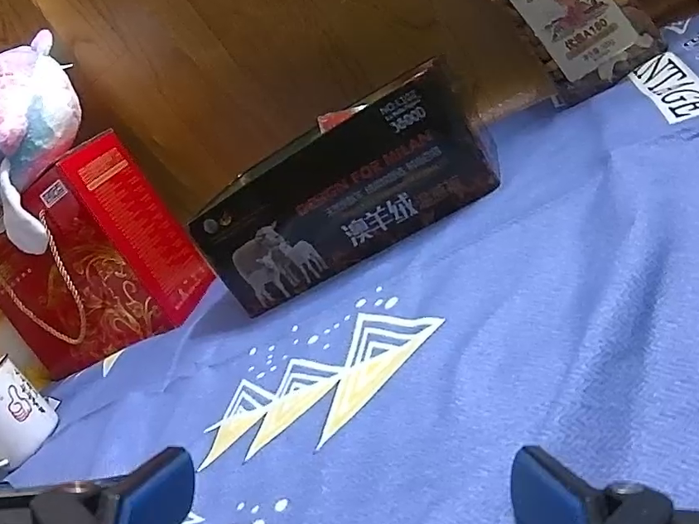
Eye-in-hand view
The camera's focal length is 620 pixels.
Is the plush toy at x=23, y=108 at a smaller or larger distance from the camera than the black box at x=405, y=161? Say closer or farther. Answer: Farther.
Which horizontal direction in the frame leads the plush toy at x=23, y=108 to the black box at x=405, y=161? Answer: Right.
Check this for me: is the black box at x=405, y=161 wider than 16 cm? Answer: No.
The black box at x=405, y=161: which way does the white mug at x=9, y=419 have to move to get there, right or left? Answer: Right.
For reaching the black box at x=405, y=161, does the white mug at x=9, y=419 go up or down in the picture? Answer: Up.
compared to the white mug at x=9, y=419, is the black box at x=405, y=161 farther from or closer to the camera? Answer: Closer.
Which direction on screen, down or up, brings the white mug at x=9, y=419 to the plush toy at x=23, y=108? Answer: Up.
